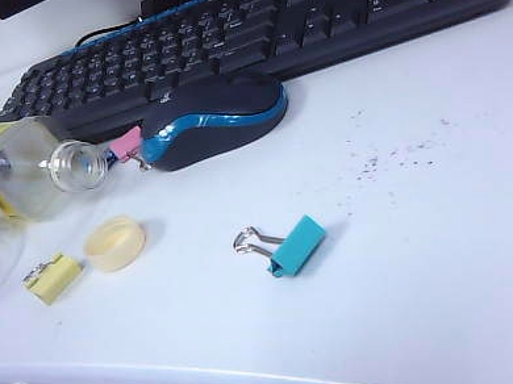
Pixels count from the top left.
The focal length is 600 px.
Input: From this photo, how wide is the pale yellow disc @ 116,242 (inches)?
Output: 1.3in
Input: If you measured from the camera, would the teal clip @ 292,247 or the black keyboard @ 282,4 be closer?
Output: the teal clip
